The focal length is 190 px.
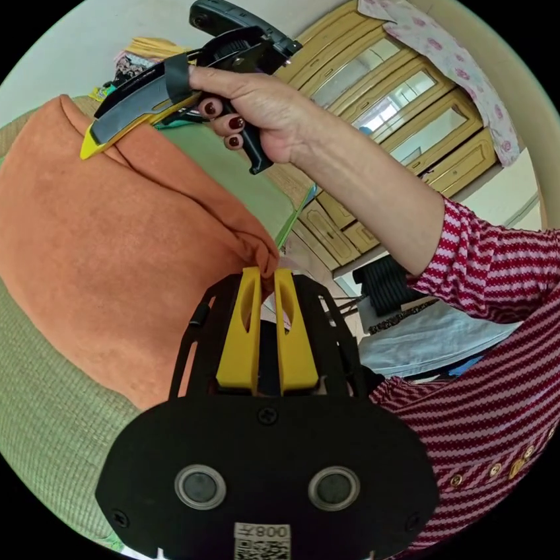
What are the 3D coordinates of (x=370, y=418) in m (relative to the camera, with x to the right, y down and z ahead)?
(0.030, 0.044, 0.046)

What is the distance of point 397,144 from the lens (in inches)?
46.22

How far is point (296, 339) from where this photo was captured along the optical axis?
0.079 m

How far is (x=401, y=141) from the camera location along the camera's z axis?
3.717ft

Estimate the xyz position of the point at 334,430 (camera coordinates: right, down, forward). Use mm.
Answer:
(17, 46, 44)

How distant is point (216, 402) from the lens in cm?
4.9

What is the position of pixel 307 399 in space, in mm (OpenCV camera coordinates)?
(9, 39, 52)

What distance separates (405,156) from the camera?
1.212 metres

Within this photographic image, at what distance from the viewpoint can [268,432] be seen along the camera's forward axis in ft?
0.143

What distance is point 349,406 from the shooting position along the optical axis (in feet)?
0.163

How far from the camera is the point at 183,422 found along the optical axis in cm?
4.2

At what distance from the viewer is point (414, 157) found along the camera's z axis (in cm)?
117.6
